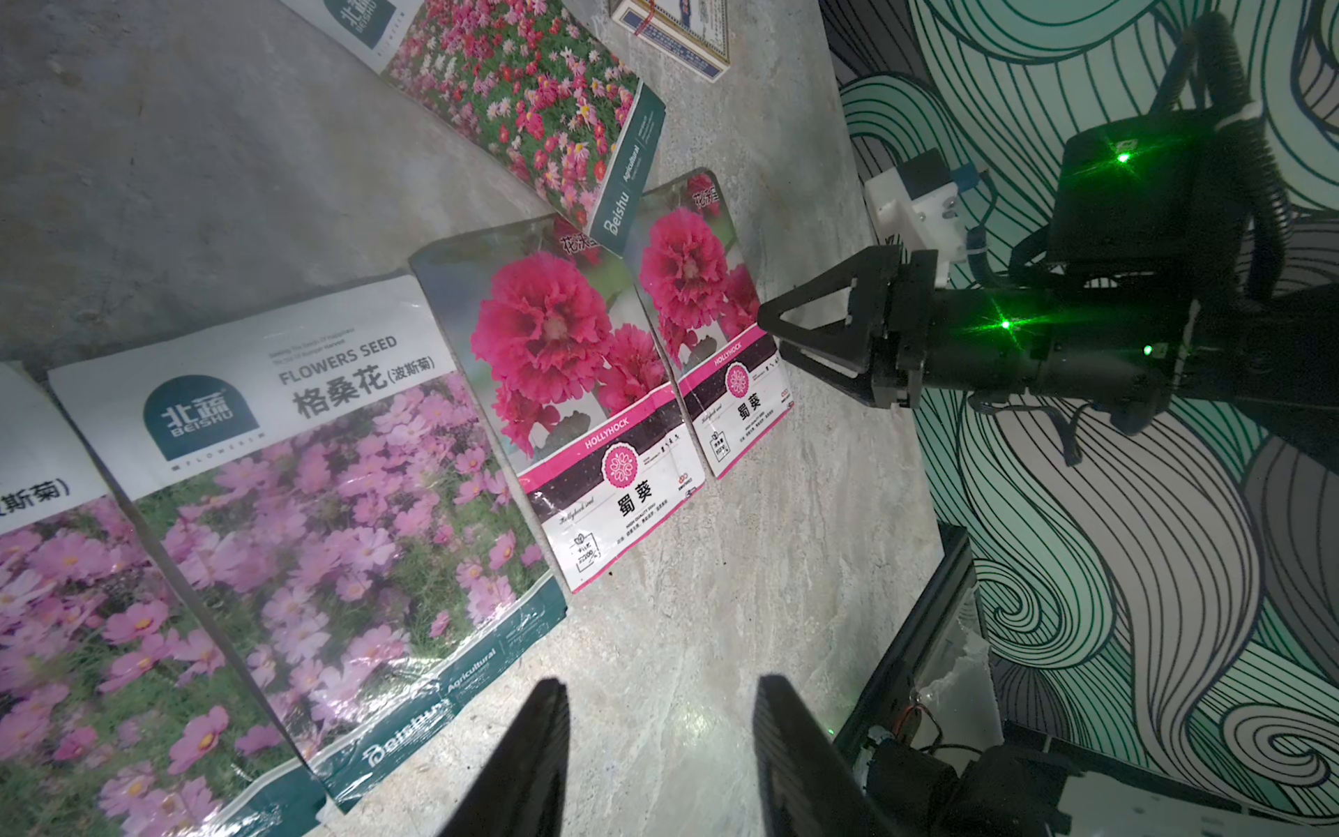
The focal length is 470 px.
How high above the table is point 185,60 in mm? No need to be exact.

0 mm

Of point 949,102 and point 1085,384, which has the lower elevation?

Point 949,102

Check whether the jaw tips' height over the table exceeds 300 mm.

No

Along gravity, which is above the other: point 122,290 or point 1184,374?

Point 1184,374

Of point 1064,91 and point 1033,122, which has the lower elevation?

Point 1033,122

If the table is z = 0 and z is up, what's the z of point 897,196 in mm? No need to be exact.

93 mm

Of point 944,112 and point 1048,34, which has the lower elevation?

Point 944,112

